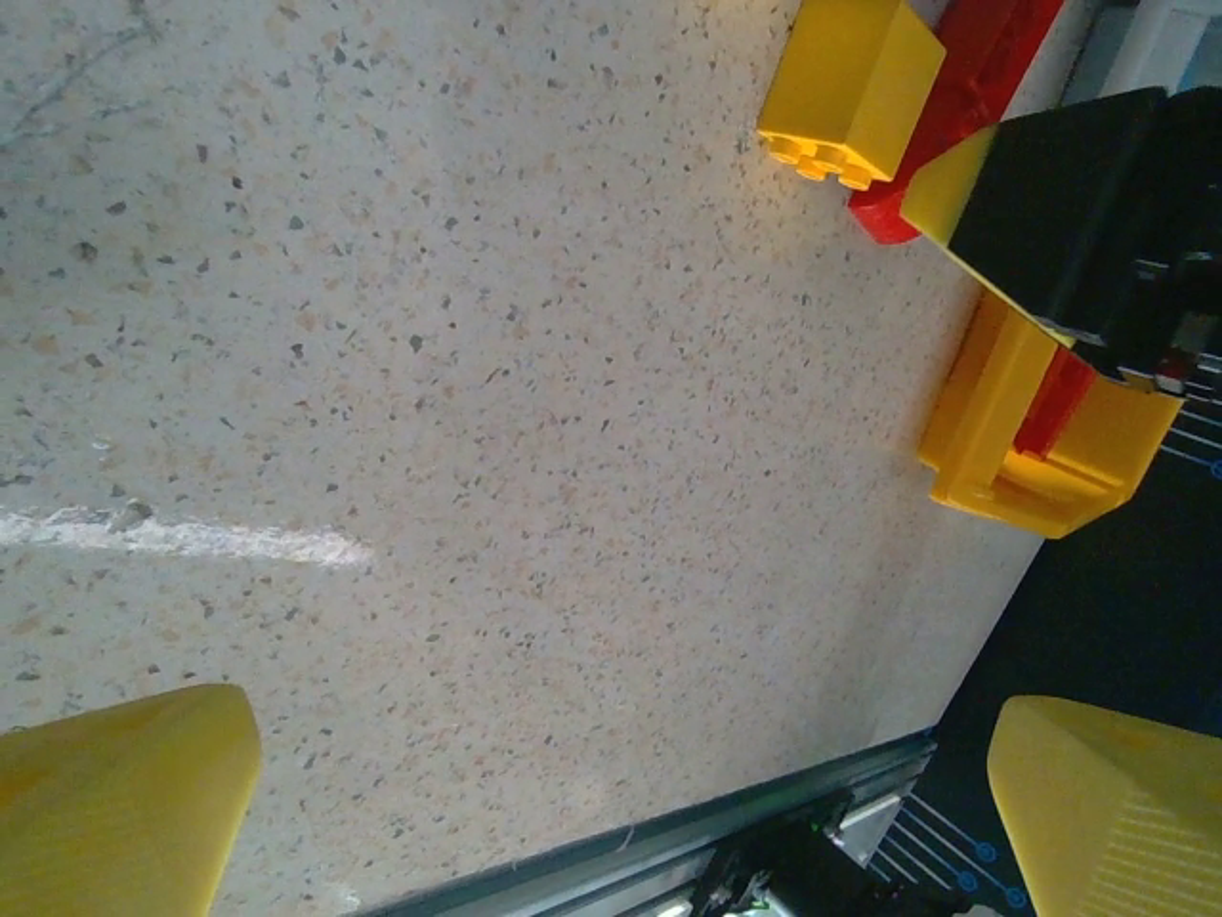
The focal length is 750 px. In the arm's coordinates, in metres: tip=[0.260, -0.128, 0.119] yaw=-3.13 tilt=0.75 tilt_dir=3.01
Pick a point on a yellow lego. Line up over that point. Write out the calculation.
Yellow lego: at (860, 65)
Spot straight below the gripper: (284, 416)
Offset right in the image ≈ 0.158 m
Offset up in the image ≈ 0.060 m
Image right, in the arm's axes = (cos(yaw), sin(yaw)) = (cos(-3.13), sin(-3.13)) = (-1.000, -0.012)
Image up, in the arm's axes = (-sin(yaw), cos(yaw)) = (0.012, -1.000)
Move = offset right · image right + offset up · image up = 0.158 · (-1.000, -0.012) + 0.060 · (0.012, -1.000) = (-0.157, -0.062) m
Target = tip + move = (0.260, -0.128) + (-0.157, -0.062) = (0.103, -0.190) m
Distance to move = √((-0.157)² + (-0.062)²) = 0.169 m
Already lined up (within 0.02 m)? 0.169 ≥ 0.02, so no
